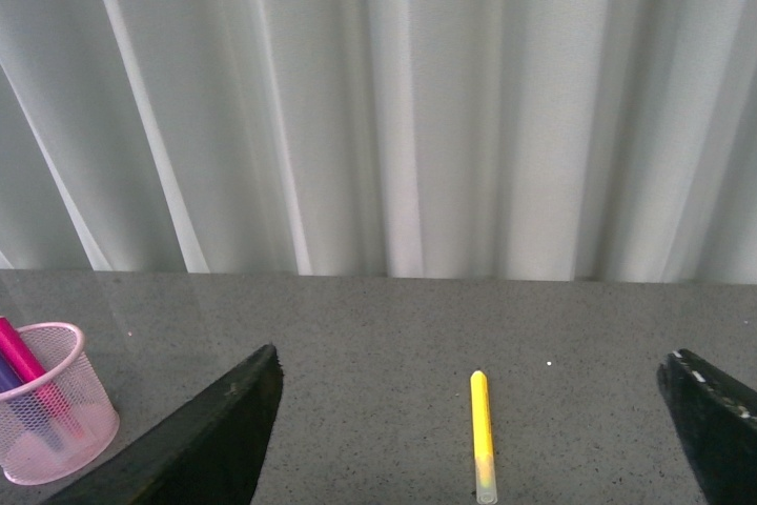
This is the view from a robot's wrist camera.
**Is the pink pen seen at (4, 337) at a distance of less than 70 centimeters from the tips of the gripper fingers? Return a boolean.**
true

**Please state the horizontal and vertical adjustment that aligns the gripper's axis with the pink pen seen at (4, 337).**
left by 35.4 centimeters, then down by 17.4 centimeters

